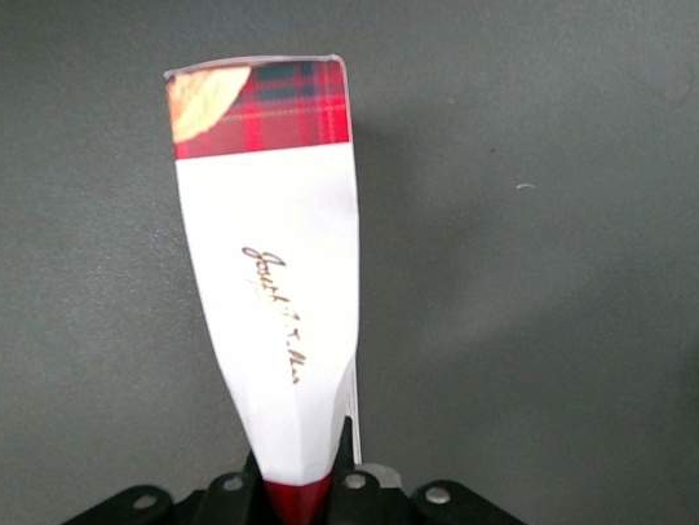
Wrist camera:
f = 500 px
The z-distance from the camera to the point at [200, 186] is eleven centimetres.
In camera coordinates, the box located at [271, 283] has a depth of eleven centimetres.
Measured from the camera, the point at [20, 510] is twenty centimetres away.
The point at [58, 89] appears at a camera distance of nineteen centimetres.
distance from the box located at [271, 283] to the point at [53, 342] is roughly fourteen centimetres
